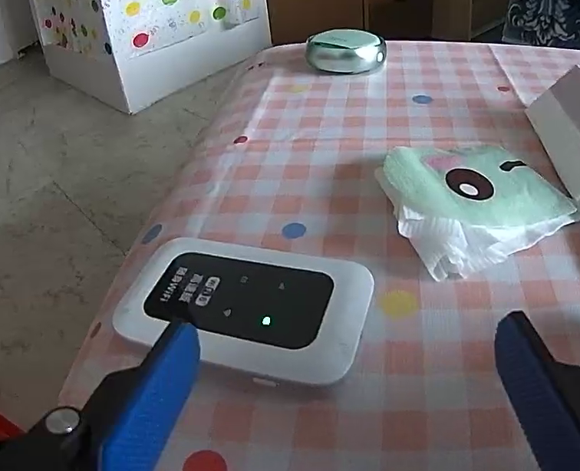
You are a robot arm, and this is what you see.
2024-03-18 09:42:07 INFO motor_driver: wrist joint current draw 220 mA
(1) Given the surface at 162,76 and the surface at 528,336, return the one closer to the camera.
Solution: The surface at 528,336
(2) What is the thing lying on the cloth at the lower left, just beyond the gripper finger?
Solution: It is a white portable WiFi device with a black panel on top.
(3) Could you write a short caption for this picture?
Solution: A gripper reaches over a pink checked cloth scattered with a few small everyday items.
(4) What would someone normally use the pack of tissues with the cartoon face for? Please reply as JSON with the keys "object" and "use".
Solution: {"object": "pack of tissues", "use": "wiping hands, faces or small spills"}
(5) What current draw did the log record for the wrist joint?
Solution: 220 mA
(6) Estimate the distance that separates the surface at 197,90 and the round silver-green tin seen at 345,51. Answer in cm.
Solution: 120.2 centimetres
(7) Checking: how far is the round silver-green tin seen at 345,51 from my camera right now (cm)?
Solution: 35.7 centimetres
